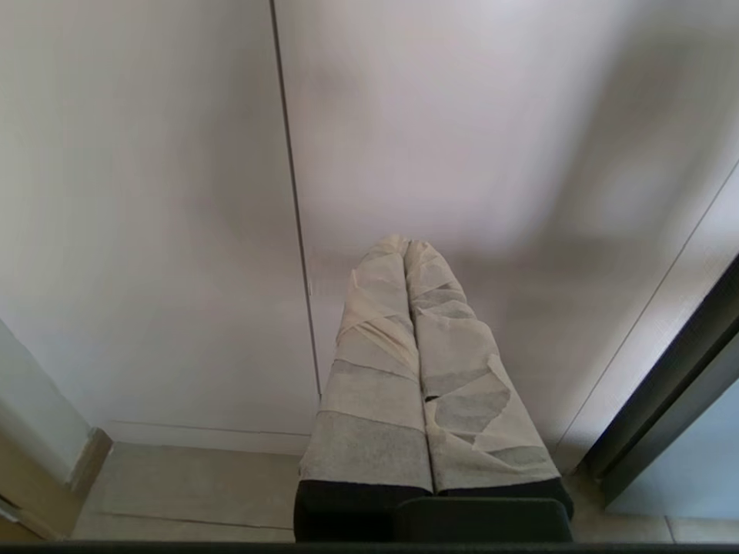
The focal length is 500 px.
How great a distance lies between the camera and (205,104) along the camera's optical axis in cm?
49.1

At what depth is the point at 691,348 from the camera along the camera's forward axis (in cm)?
75.4

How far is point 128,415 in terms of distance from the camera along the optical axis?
98.9 cm

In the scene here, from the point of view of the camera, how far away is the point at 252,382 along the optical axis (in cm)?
88.3

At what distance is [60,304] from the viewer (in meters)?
0.73

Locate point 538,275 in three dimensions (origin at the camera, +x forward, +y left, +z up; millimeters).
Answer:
(658, -218, 2)

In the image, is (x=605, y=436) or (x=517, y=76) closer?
(x=517, y=76)

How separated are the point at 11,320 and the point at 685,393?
3.433ft

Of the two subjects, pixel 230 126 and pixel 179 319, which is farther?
pixel 179 319

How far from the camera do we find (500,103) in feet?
1.59

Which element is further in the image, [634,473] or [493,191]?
[634,473]

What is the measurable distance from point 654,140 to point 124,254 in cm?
63.3

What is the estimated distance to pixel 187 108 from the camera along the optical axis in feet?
1.62

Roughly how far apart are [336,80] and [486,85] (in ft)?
0.46

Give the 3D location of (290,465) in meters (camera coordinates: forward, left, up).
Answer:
(1.086, 0.175, -0.410)

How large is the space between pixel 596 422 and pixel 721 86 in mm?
659

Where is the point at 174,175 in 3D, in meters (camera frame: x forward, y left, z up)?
(0.555, 0.219, 0.115)

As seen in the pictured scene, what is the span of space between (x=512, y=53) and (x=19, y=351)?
84.6cm

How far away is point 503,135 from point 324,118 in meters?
0.18

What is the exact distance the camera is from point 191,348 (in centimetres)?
80.7

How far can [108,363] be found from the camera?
0.85 metres
